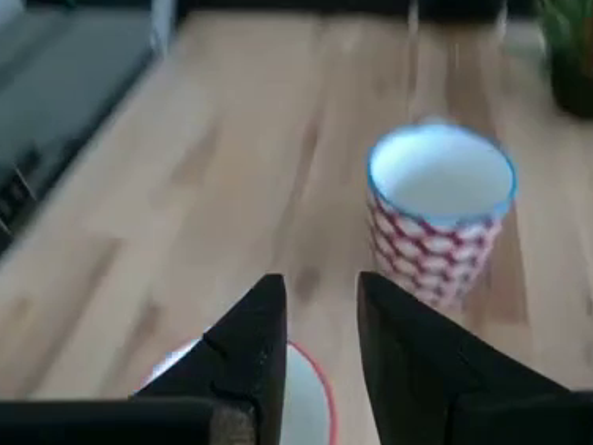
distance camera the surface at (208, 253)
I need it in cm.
40.2 cm
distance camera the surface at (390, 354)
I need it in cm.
8.3 cm
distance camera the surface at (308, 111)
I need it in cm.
53.3 cm
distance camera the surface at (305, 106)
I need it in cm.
54.1 cm
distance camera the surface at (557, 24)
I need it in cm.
46.4 cm
